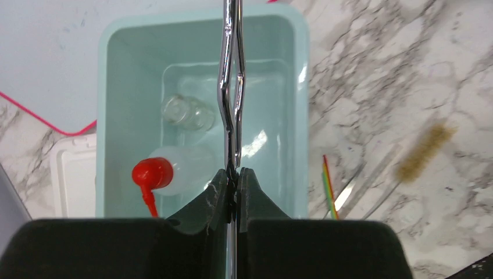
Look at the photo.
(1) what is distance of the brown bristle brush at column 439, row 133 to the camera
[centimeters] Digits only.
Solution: 33.1
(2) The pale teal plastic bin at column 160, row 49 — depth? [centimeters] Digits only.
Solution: 30.0
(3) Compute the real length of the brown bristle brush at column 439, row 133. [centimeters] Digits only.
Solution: 9.3
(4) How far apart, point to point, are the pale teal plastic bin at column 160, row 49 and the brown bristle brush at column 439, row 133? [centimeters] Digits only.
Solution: 37.4
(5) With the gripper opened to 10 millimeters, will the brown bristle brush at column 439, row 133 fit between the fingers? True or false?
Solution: False
